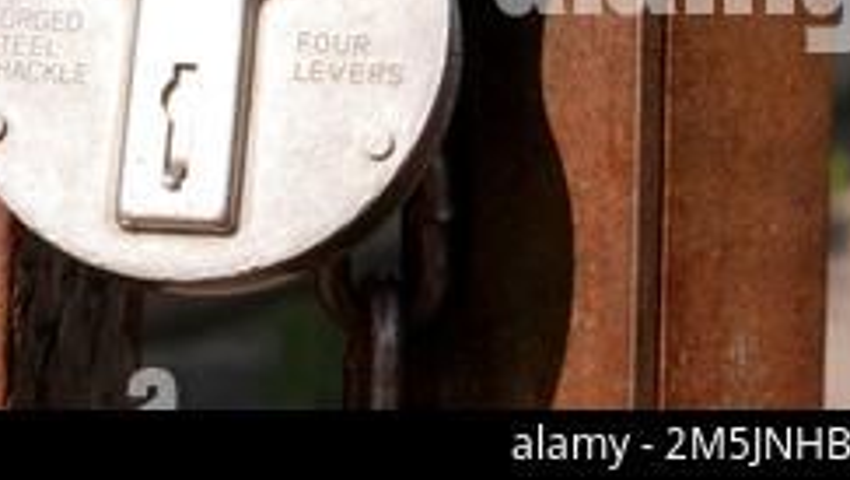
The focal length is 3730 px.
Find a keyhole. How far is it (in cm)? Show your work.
Location: (180, 124)
Edge pixels: (173, 190), (183, 64)
Span in the image = sqrt((183 - 173)^2 + (190 - 64)^2) = 126 px
Actual span: about 1.7 cm
Depth = focal length * actual span / span in the image = 3730 * 1.7 / 126 = 50.3 cm
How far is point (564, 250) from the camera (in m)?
0.521
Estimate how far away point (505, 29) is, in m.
0.522
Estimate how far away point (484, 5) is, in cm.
52.3
